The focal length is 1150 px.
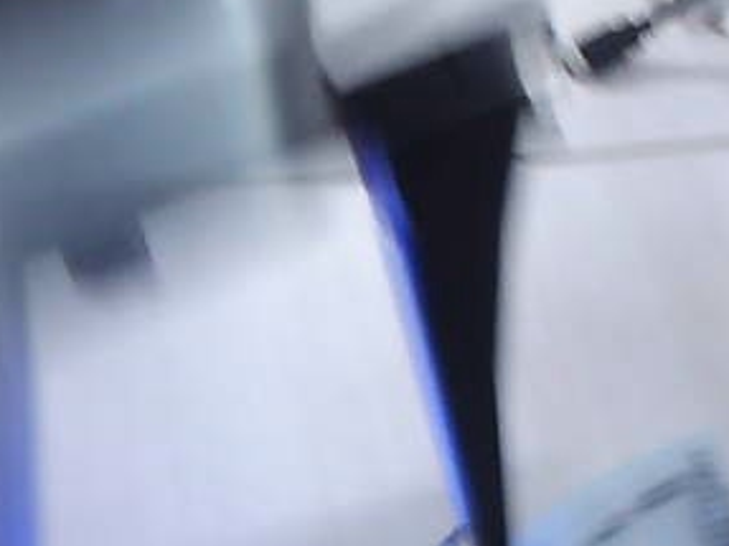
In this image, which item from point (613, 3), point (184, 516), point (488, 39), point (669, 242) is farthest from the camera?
point (613, 3)

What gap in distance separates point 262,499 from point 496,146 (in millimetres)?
297

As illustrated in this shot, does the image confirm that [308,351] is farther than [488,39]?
Yes

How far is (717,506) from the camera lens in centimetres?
45.7

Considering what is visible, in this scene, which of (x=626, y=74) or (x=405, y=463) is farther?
(x=626, y=74)

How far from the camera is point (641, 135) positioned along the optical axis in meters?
0.540

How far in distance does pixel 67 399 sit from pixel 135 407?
0.026 m

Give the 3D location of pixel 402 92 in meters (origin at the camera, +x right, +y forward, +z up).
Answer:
(0.006, 0.174, 0.027)

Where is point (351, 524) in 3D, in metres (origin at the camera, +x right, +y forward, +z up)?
(-0.004, 0.448, -0.094)

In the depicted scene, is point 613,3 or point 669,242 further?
point 613,3

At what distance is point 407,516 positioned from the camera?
0.450 metres

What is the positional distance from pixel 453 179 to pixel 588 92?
1.281 feet

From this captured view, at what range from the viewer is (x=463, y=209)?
181 millimetres

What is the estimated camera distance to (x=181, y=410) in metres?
0.467

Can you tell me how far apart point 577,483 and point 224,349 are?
0.151 m

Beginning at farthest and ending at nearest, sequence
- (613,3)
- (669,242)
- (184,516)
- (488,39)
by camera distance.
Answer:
(613,3)
(669,242)
(184,516)
(488,39)

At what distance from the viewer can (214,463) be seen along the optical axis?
0.457 metres

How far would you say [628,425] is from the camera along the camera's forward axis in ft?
1.547

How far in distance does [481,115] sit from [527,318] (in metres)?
0.321

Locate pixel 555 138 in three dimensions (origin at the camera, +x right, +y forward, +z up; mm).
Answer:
(90, 538, 63)

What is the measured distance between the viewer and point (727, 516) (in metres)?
0.455

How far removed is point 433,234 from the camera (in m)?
0.181

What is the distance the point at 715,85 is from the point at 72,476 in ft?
1.132
